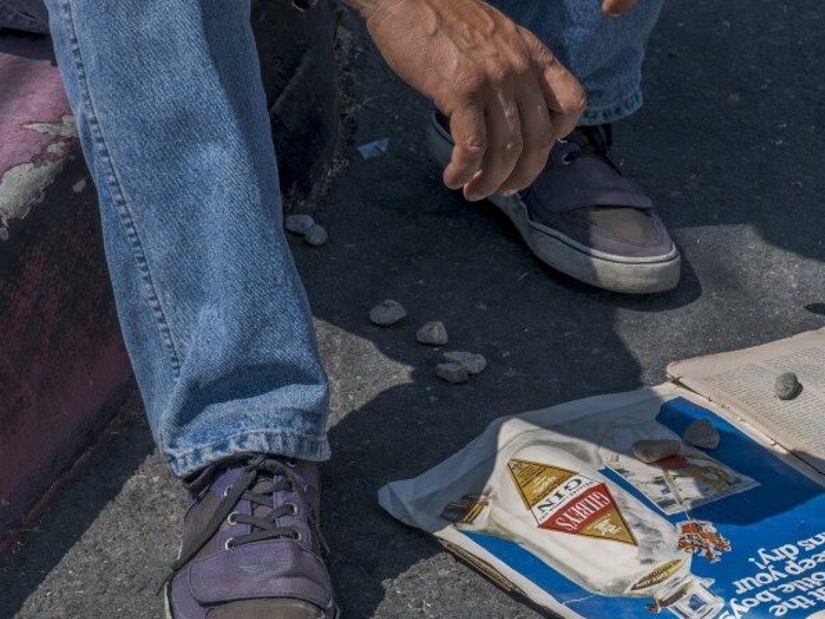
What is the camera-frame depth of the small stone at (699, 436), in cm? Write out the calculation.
Edge pixels: (682, 435), (719, 435)
Real size across the line of sight ≈ 2.8 cm
Size in pixels = 719 − 682 = 37 px
Focal length ≈ 3860 px
Depth = focal length × real size / size in pixels = 3860 × 2.8 / 37 = 292.1 cm
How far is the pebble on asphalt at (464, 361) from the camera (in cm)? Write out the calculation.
Edge pixels: (441, 357), (486, 366)
Real size across the line of sight ≈ 3.7 cm
Size in pixels = √((486 − 441)² + (366 − 357)²) = 46 px
Depth = focal length × real size / size in pixels = 3860 × 3.7 / 46 = 310.5 cm
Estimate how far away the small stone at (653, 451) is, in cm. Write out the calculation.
Edge pixels: (631, 451), (681, 450)
Real size across the line of sight ≈ 3.8 cm
Size in pixels = √((681 − 631)² + (451 − 450)²) = 50 px
Depth = focal length × real size / size in pixels = 3860 × 3.8 / 50 = 293.4 cm
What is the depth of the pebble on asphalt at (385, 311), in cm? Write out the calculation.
Edge pixels: (368, 313), (406, 313)
Real size across the line of sight ≈ 3.1 cm
Size in pixels = 406 − 368 = 38 px
Depth = focal length × real size / size in pixels = 3860 × 3.1 / 38 = 314.9 cm
